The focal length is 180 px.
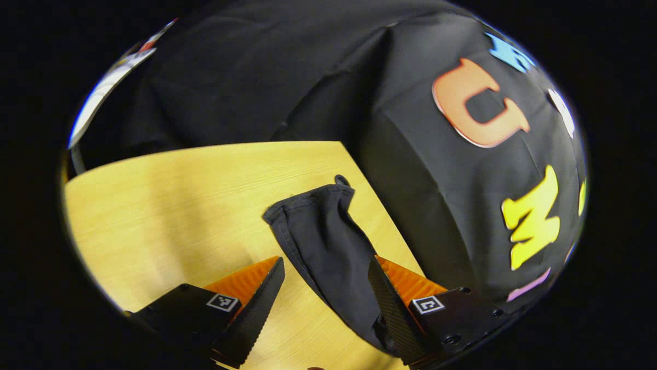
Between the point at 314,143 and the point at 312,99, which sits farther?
the point at 312,99

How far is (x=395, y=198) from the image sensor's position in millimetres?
521

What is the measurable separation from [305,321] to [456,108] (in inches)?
26.04

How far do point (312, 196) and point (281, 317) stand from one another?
0.233 meters

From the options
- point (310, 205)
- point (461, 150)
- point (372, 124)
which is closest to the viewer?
point (310, 205)

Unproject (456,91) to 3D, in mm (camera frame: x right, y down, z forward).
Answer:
(385, -328, 352)

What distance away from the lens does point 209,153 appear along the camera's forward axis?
233 mm

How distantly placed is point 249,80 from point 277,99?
0.435ft

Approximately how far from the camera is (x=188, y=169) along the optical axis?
7.63 inches

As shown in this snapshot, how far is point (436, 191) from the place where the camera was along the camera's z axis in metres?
0.444

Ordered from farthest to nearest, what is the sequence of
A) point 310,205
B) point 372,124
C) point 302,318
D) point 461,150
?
point 372,124 > point 461,150 > point 310,205 > point 302,318

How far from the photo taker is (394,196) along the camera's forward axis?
52.2 cm

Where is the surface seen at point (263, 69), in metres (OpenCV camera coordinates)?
(-0.207, -0.417, 0.412)

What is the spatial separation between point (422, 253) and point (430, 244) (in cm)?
5.6

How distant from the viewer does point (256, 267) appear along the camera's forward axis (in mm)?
114

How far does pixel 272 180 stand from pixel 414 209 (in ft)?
1.388

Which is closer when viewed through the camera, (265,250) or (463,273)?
(265,250)

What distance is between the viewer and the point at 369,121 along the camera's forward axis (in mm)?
515

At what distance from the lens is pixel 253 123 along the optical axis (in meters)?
0.584

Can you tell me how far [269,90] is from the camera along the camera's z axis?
0.495 meters

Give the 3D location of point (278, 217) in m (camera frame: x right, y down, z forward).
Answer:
(-0.076, 0.056, 0.255)

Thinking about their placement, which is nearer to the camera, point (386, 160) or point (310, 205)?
point (310, 205)

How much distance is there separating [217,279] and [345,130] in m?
0.582
